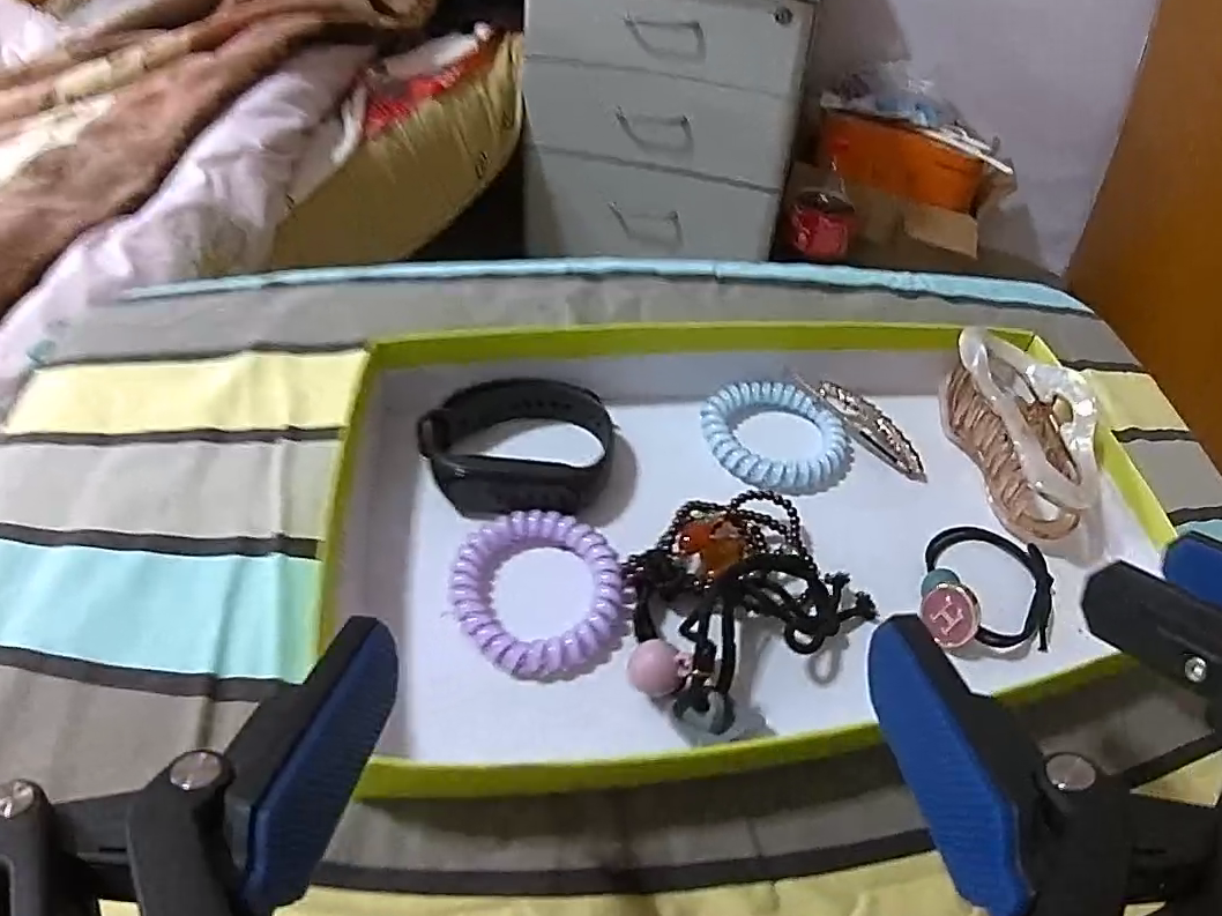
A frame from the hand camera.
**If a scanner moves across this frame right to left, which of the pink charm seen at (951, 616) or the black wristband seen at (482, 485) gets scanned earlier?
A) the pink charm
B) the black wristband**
A

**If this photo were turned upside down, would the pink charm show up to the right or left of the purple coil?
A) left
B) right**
A

